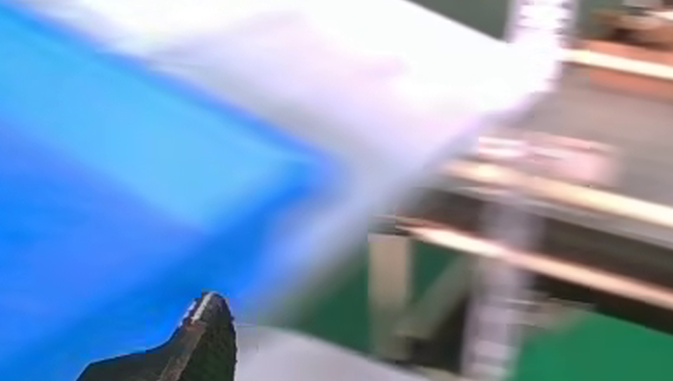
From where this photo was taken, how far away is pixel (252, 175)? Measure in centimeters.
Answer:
36.5 cm
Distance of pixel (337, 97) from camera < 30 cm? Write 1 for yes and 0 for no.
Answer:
0
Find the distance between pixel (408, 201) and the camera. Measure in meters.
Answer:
0.450 m
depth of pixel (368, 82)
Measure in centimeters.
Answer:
59.5 cm
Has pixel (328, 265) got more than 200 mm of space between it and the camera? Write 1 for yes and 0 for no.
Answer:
1
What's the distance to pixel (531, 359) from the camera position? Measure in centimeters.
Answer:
70.6 cm
